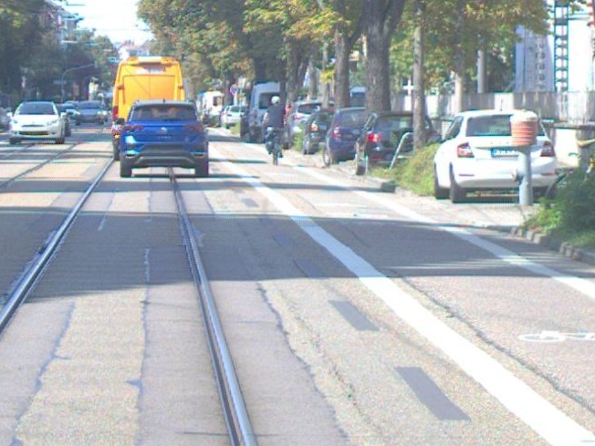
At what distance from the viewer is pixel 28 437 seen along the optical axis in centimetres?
1444

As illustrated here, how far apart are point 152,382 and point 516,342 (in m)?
4.14

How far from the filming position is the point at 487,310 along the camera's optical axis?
23.6m

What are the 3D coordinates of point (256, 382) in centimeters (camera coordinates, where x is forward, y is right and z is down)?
(1735, -23, 88)

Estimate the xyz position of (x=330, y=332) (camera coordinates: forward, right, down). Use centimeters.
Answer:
(2136, 23, 74)

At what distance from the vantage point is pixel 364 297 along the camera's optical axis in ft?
81.9

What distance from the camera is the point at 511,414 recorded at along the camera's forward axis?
15991 mm

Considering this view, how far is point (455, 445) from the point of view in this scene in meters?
14.4

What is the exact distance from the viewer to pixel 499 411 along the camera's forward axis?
1613cm

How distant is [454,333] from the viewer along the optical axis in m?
21.6

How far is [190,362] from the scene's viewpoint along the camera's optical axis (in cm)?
1870

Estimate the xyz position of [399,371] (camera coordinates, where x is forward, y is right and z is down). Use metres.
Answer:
(18.26, 0.59, 0.86)

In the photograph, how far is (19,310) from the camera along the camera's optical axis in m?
22.8
